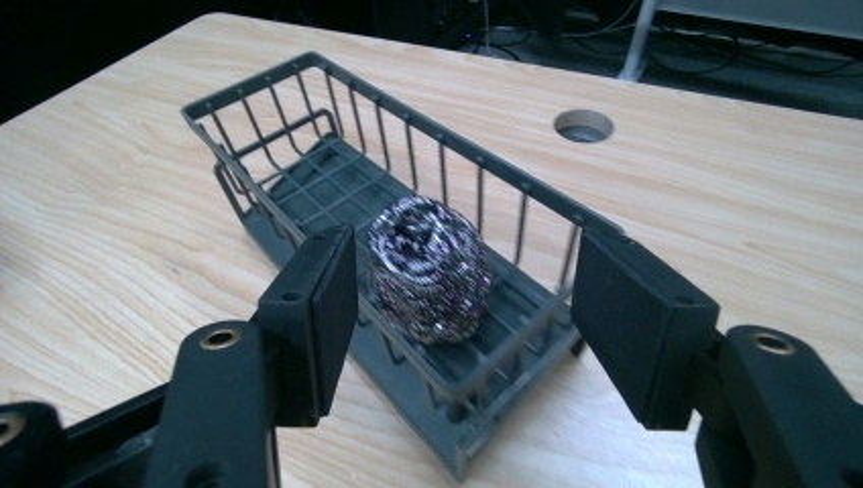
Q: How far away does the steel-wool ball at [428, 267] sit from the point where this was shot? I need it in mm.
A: Estimated at 166mm.
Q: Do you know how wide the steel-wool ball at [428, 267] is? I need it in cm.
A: My estimate is 5.1cm.
